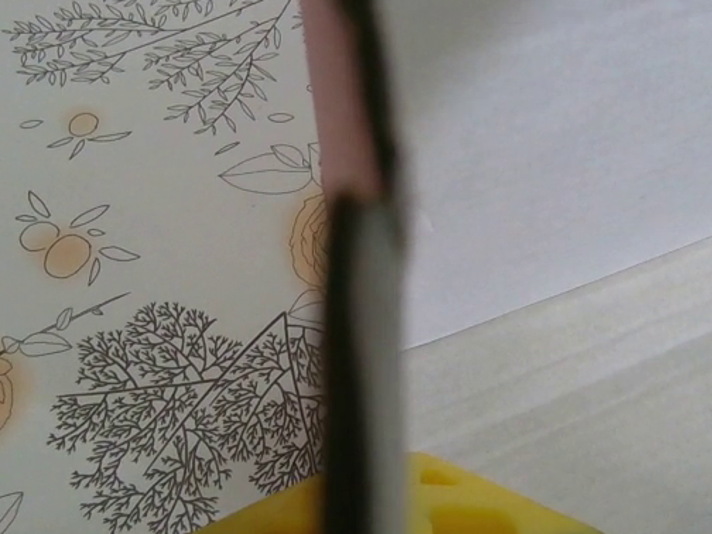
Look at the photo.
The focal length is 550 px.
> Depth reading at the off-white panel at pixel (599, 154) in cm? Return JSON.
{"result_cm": 17.1}
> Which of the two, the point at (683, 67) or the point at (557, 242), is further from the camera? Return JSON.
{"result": "point at (683, 67)"}
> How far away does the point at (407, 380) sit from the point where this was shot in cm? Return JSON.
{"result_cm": 13.8}
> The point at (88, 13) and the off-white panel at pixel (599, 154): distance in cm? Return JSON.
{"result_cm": 17.0}
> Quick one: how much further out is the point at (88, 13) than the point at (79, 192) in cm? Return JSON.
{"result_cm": 2.6}
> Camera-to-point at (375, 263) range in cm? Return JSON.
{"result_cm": 15.2}
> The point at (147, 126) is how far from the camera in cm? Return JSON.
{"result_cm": 16.5}
